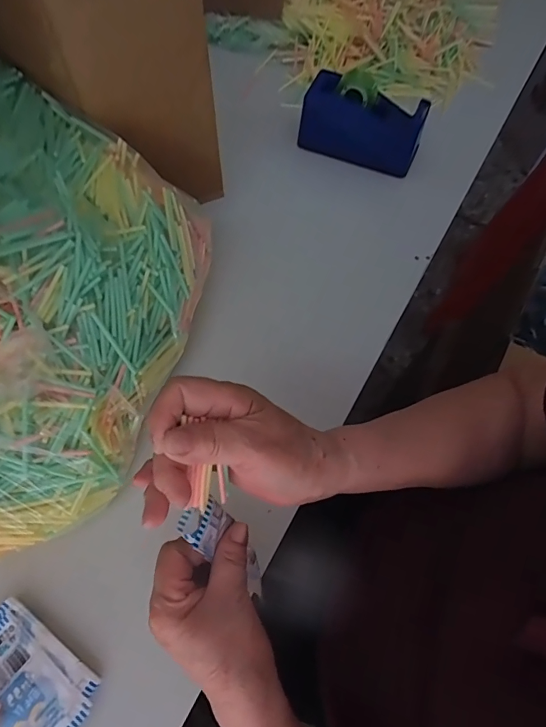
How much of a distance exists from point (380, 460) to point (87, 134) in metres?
0.392

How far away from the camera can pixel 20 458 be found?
307 millimetres

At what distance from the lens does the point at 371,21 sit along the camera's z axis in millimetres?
708

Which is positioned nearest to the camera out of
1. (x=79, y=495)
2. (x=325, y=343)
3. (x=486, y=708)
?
(x=486, y=708)

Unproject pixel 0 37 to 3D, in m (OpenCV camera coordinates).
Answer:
(-0.235, -0.273, 0.380)

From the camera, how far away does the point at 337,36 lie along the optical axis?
70.0 centimetres

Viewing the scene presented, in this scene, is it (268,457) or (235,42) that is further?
(235,42)

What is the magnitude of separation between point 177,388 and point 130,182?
0.252m

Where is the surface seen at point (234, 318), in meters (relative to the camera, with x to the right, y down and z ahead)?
(-0.062, -0.060, 0.662)

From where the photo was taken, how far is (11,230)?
34.6 centimetres

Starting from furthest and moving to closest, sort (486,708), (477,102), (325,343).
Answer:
(477,102), (325,343), (486,708)

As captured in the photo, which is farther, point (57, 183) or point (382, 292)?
point (382, 292)

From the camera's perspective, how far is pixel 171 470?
0.246 meters

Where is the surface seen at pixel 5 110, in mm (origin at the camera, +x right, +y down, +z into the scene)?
(-240, -221, 389)

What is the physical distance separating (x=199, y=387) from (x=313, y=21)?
26.98 inches

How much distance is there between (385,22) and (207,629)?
2.751ft

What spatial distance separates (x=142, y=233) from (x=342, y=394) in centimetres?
41.9

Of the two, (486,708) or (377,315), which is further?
(377,315)

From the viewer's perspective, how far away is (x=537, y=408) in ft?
1.140

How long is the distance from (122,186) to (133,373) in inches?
7.06

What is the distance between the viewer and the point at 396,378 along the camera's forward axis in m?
1.161

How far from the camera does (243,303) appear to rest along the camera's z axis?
646 millimetres

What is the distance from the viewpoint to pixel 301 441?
0.886 feet
